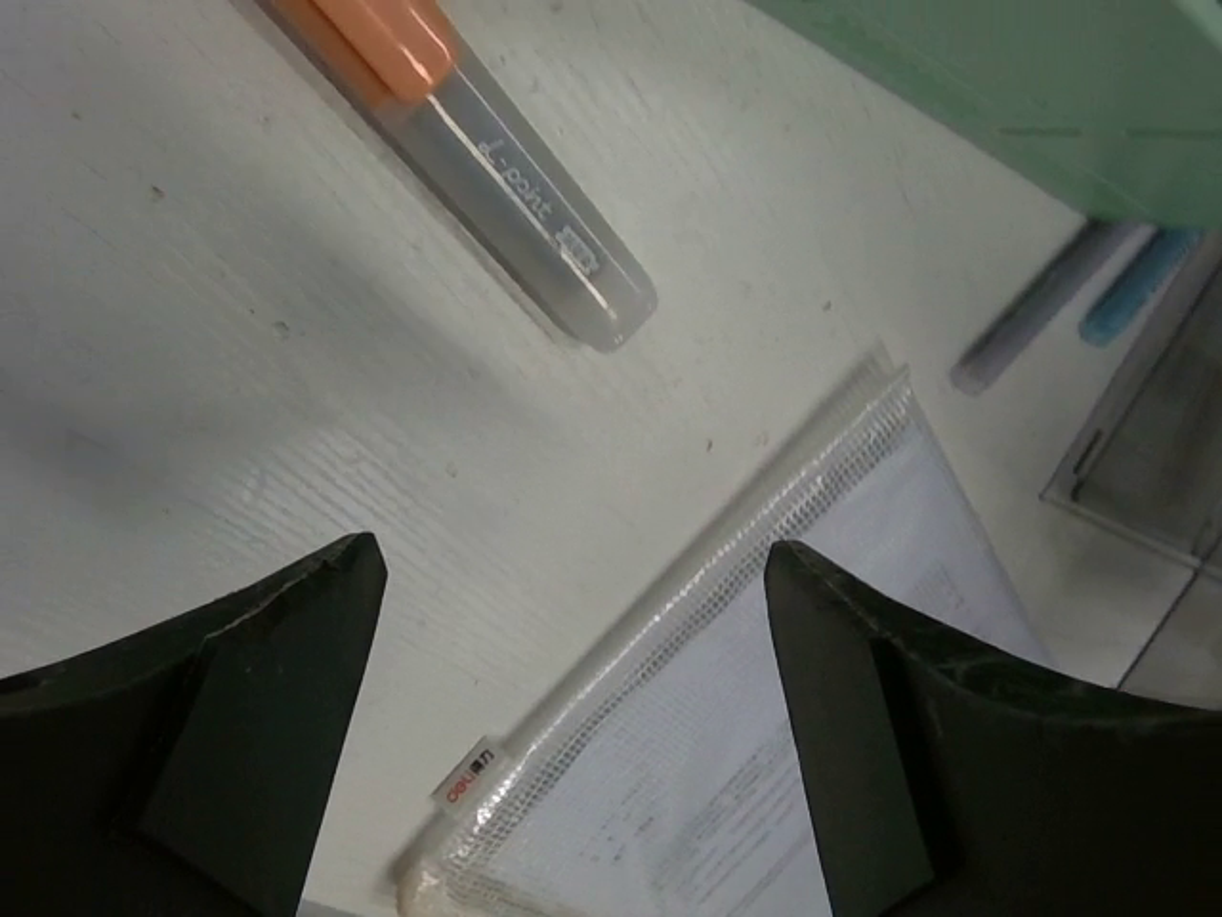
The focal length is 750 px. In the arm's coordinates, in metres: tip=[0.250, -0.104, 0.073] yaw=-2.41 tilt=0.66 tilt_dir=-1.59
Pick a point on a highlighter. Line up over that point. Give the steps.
Highlighter: at (392, 56)
Spot straight below the gripper: (476, 450)
Error right in the picture ≈ -0.017 m
Error up in the picture ≈ 0.089 m
Picture right, in the arm's axes = (cos(yaw), sin(yaw)) = (cos(-2.41), sin(-2.41)) = (-0.744, -0.668)
Picture up, in the arm's axes = (-sin(yaw), cos(yaw)) = (0.668, -0.744)
Move = error right · picture right + error up · picture up = -0.017 · (-0.744, -0.668) + 0.089 · (0.668, -0.744) = (0.072, -0.055) m
Goal = tip + move = (0.250, -0.104) + (0.072, -0.055) = (0.322, -0.159) m
Distance to move = √(0.072² + (-0.055)²) = 0.091 m
Lined up before moving (within 0.02 m)? 0.091 ≥ 0.02, so no
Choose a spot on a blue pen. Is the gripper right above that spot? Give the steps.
Blue pen: at (1169, 249)
Spot straight below the gripper: (476, 450)
Error right in the picture ≈ 0.268 m
Error up in the picture ≈ 0.035 m
Picture right, in the arm's axes = (cos(yaw), sin(yaw)) = (cos(-2.41), sin(-2.41)) = (-0.744, -0.668)
Picture up, in the arm's axes = (-sin(yaw), cos(yaw)) = (0.668, -0.744)
Move = error right · picture right + error up · picture up = 0.268 · (-0.744, -0.668) + 0.035 · (0.668, -0.744) = (-0.176, -0.205) m
Goal = tip + move = (0.250, -0.104) + (-0.176, -0.205) = (0.074, -0.309) m
Distance to move = √((-0.176)² + (-0.205)²) = 0.270 m
Lined up (within 0.02 m)? 0.270 ≥ 0.02, so no
